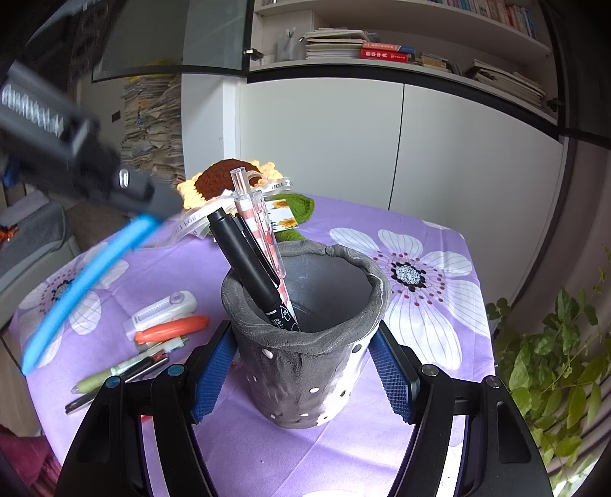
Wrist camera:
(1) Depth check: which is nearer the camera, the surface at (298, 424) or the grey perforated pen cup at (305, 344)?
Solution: The closer one is the grey perforated pen cup at (305, 344).
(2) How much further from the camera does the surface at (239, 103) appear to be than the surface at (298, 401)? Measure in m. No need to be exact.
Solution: The surface at (239, 103) sits 0.55 m further back.
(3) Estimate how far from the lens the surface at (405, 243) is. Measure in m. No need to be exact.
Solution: Close to 0.34 m.
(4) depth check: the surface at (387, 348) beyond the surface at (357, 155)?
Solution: Nope
